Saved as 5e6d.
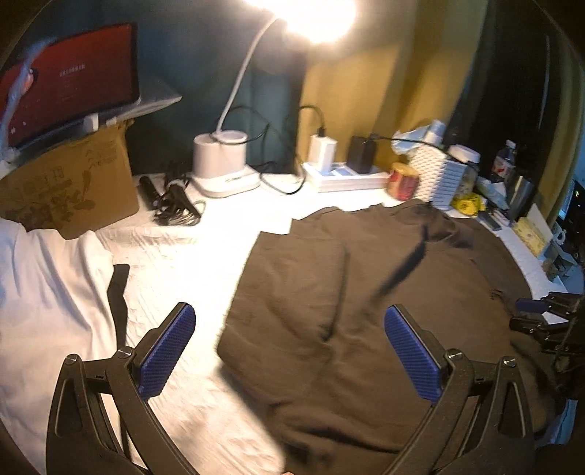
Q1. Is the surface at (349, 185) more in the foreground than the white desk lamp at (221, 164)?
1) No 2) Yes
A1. 1

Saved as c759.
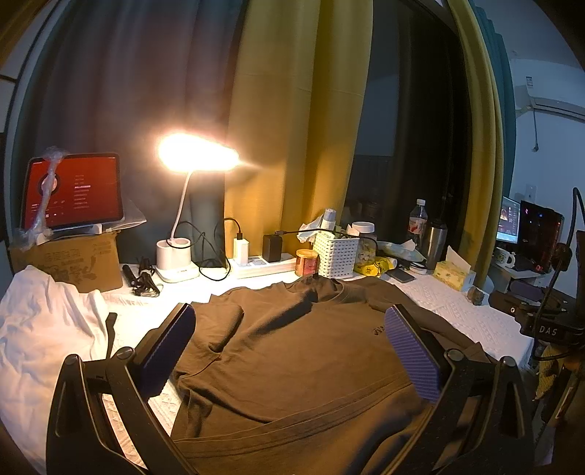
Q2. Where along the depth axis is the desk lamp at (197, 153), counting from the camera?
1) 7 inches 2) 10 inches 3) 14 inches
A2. 3

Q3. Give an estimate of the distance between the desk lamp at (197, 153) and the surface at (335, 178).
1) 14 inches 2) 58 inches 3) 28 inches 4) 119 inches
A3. 1

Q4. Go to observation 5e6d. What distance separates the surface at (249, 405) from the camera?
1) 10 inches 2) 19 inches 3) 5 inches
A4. 3

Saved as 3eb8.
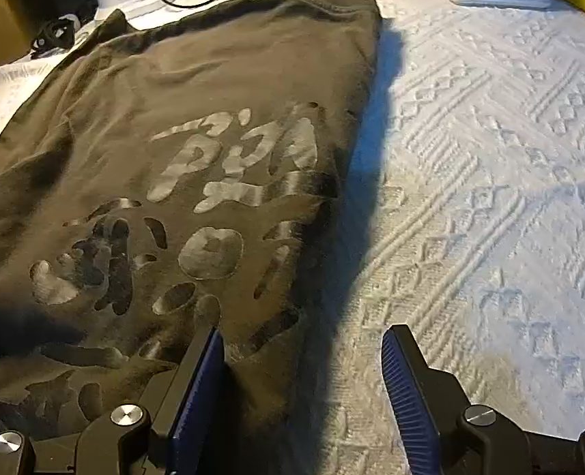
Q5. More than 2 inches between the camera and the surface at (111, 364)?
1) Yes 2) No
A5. 1

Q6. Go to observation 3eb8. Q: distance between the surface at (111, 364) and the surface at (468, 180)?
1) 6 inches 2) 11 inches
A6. 1

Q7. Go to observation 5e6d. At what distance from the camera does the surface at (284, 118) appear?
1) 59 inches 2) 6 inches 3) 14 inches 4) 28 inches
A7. 3

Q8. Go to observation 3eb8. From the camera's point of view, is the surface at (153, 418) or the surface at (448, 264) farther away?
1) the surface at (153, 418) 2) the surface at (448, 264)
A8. 2

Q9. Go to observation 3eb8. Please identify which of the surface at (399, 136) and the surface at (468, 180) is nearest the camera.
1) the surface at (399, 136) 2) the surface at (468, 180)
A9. 2

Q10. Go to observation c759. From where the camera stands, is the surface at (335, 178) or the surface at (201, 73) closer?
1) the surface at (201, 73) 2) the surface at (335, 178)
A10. 1

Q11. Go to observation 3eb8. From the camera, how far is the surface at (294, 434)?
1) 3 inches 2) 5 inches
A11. 2

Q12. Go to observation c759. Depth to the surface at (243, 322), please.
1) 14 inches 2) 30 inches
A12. 1

